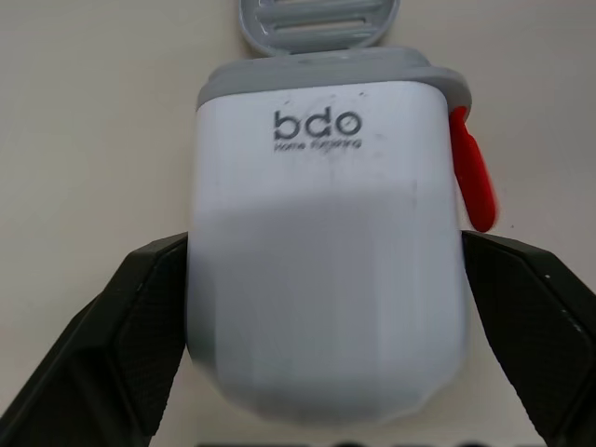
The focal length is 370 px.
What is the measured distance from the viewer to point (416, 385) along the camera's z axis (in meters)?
0.068

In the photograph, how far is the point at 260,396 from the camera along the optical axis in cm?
7.1

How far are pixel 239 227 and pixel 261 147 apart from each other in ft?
0.063

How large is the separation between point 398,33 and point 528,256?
0.097m

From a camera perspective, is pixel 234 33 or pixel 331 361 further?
pixel 234 33

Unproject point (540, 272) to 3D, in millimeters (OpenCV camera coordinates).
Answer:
(45, 9, 67)

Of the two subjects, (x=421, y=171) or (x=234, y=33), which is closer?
(x=421, y=171)

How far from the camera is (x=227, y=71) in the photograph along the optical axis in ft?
0.302

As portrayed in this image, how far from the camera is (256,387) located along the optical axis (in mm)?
70

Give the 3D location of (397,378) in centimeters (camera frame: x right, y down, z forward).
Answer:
(1.8, 2.9, 6.8)

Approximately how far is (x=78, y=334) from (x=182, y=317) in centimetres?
2.7

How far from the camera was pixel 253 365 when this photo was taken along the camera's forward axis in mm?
71

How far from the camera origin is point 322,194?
0.078 metres

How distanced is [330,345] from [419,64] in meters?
0.069

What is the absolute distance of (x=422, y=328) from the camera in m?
0.070

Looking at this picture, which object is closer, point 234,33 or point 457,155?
point 457,155

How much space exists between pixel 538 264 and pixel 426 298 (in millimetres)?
22

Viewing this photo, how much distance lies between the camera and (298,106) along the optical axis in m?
0.084

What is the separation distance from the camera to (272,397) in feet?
0.231

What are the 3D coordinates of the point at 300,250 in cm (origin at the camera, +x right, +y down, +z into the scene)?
(0.0, 0.5, 7.6)

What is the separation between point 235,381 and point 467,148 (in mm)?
74
